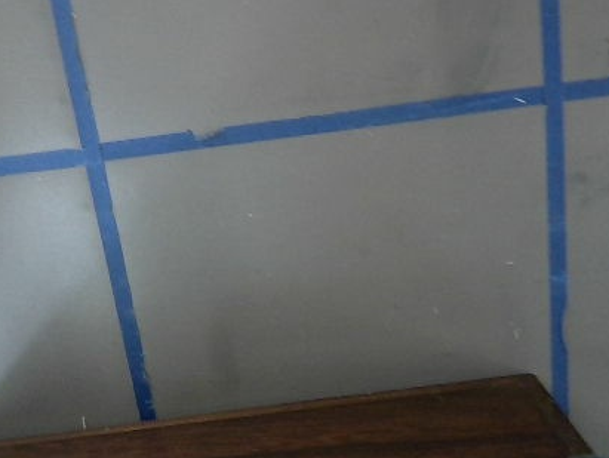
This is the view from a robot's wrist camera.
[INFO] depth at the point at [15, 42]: 0.34 m
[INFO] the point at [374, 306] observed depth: 0.39 m
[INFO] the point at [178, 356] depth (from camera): 0.39 m
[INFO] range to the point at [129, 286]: 0.38 m
